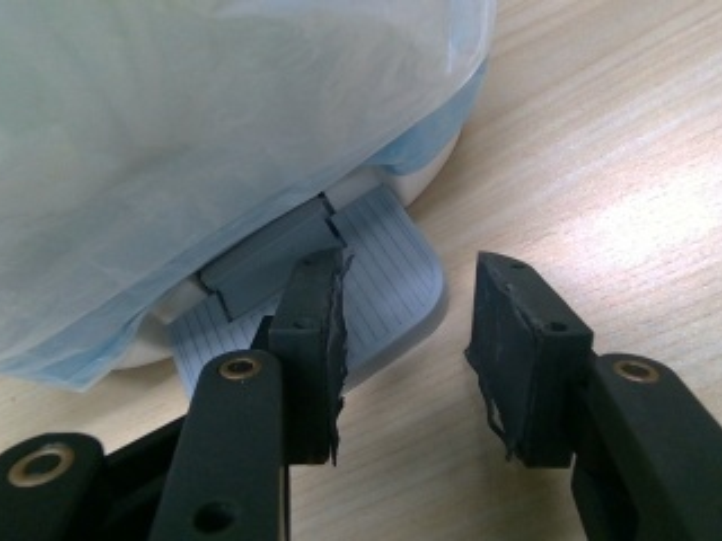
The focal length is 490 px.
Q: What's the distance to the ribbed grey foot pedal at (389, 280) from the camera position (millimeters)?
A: Approx. 116 millimeters.
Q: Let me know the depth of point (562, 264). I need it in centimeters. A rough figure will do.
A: Approx. 11 centimeters.
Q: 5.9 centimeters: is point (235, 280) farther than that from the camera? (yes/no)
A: Yes.
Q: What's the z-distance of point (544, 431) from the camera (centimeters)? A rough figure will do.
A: Approx. 7 centimeters.
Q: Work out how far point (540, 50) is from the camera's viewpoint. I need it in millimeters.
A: Approx. 154 millimeters.
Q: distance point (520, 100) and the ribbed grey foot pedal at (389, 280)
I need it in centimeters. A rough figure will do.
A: Approx. 7 centimeters.
